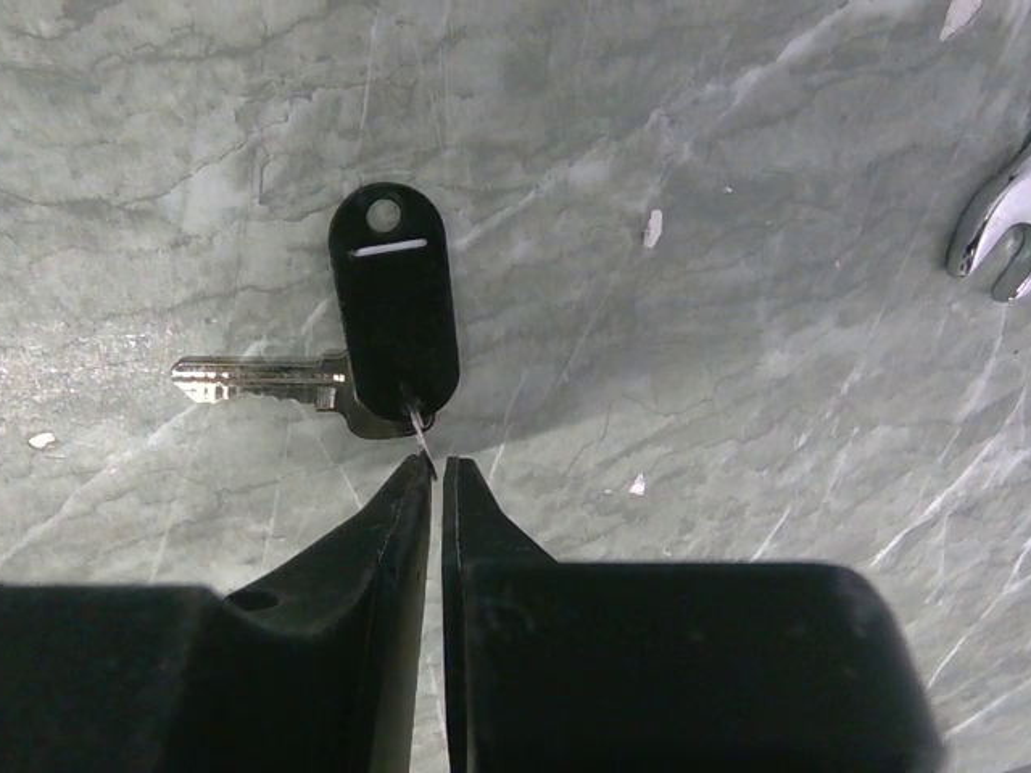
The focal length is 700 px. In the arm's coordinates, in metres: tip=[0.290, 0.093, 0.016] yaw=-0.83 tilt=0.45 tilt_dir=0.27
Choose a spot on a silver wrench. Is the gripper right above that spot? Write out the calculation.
Silver wrench: pixel (1025, 213)
Going straight down, the gripper lands at: (432, 446)
Error right in the picture ≈ 0.141 m
Error up in the picture ≈ 0.046 m
Picture right, in the arm's axes = (cos(yaw), sin(yaw)) = (cos(-0.83), sin(-0.83)) = (0.675, -0.738)
Picture up, in the arm's axes = (-sin(yaw), cos(yaw)) = (0.738, 0.675)
Move = error right × picture right + error up × picture up = 0.141 × (0.675, -0.738) + 0.046 × (0.738, 0.675) = (0.129, -0.073) m
Goal = tip + move = (0.290, 0.093) + (0.129, -0.073) = (0.419, 0.020) m
Distance to move = √(0.129² + (-0.073)²) = 0.148 m
Lined up (within 0.02 m)? 0.148 ≥ 0.02, so no
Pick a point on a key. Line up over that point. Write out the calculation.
Key: pixel (314, 382)
Going straight down, the gripper lands at: (432, 446)
Error right in the picture ≈ -0.024 m
Error up in the picture ≈ 0.019 m
Picture right, in the arm's axes = (cos(yaw), sin(yaw)) = (cos(-0.83), sin(-0.83)) = (0.675, -0.738)
Picture up, in the arm's axes = (-sin(yaw), cos(yaw)) = (0.738, 0.675)
Move = error right × picture right + error up × picture up = -0.024 × (0.675, -0.738) + 0.019 × (0.738, 0.675) = (-0.002, 0.031) m
Goal = tip + move = (0.290, 0.093) + (-0.002, 0.031) = (0.288, 0.124) m
Distance to move = √((-0.002)² + 0.031²) = 0.031 m
Lined up before moving (within 0.02 m)? 0.031 ≥ 0.02, so no
